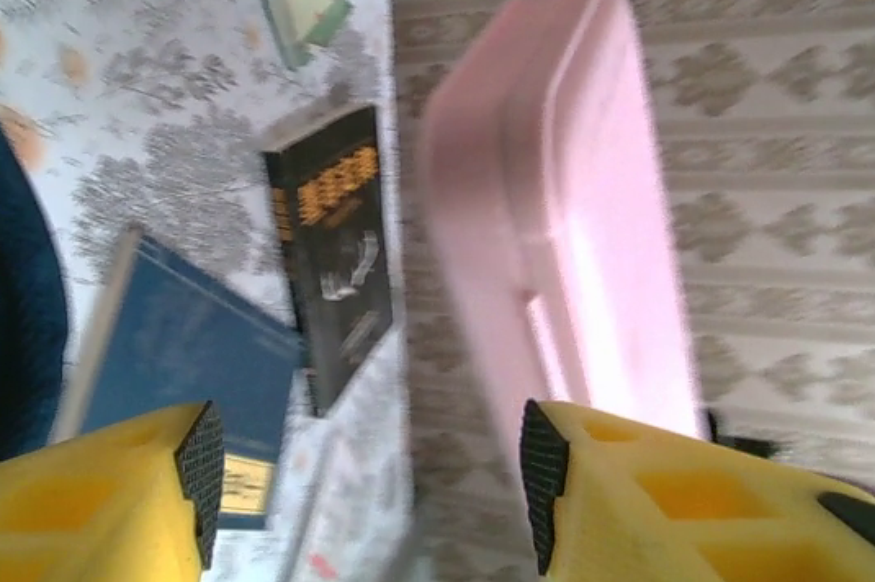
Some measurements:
If you stood in front of the camera, facing it, which way, left or right, would you turn your head to look straight at the blue book located at (170, 340)? Answer: right
Starting at the black book located at (324, 157) and applying the offset to the blue book located at (170, 340) twice, on which side of the blue book located at (170, 340) do you land, right or left? Answer: left
In top-left-origin pixel coordinates, would checking whether the y of the black book located at (324, 157) exceeds the y of the blue book located at (170, 340) return true? Answer: no
